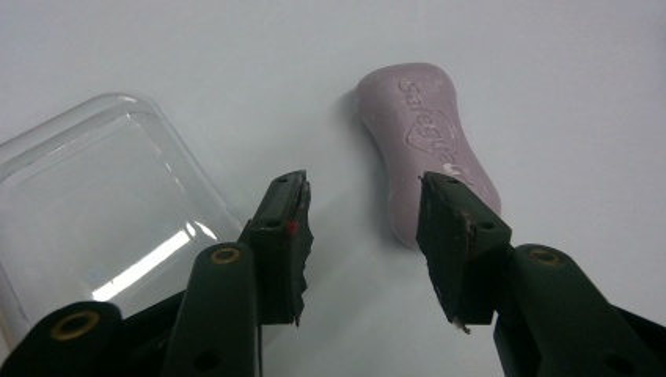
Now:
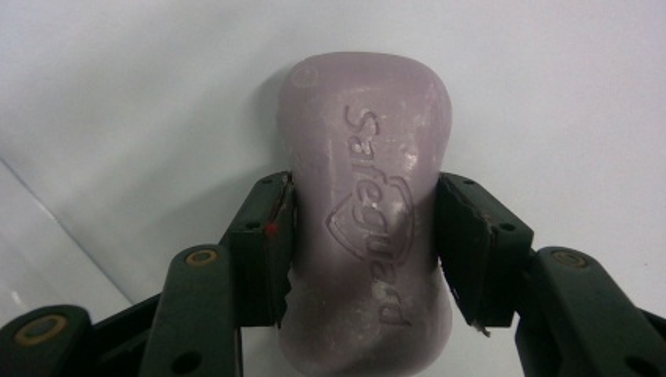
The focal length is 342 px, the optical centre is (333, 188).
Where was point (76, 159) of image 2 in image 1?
[211, 125]
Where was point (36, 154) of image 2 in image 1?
[190, 121]
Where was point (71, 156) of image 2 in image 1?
[209, 123]
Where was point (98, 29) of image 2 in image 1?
[235, 62]
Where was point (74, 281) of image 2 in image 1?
[197, 194]
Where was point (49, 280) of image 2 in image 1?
[182, 192]
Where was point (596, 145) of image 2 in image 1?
[546, 135]
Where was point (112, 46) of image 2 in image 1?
[241, 70]
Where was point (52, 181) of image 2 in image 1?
[196, 136]
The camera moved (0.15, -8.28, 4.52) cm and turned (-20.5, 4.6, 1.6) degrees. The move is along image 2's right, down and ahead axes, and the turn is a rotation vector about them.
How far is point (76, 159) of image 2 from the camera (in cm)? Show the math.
Match in image 1: (211, 125)
Lens distortion: small
Corrected for the turn = (211, 125) rotated by (20.5, -4.6, -1.6) degrees = (154, -18)
Shift in y = -18 − 159 = -177 px
Pixels from centre = -18 − 188 = -206 px
Depth = (focal length × move down − pixels from centre × move ahead) ÷ shift = (342 × (-8.28) − (-206) × 4.52) ÷ (-177) = (-2831.76 − (-931.12)) ÷ (-177) = -1900.64 ÷ (-177) = 10.7 cm
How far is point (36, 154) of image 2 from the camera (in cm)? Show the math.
Match in image 1: (190, 121)
Lens distortion: small
Corrected for the turn = (190, 121) rotated by (20.5, -4.6, -1.6) degrees = (127, -23)
Shift in y = -23 − 154 = -177 px
Pixels from centre = -23 − 188 = -211 px
Depth = (focal length × move down − pixels from centre × move ahead) ÷ shift = (342 × (-8.28) − (-211) × 4.52) ÷ (-177) = (-2831.76 − (-953.72)) ÷ (-177) = -1878.04 ÷ (-177) = 10.6 cm
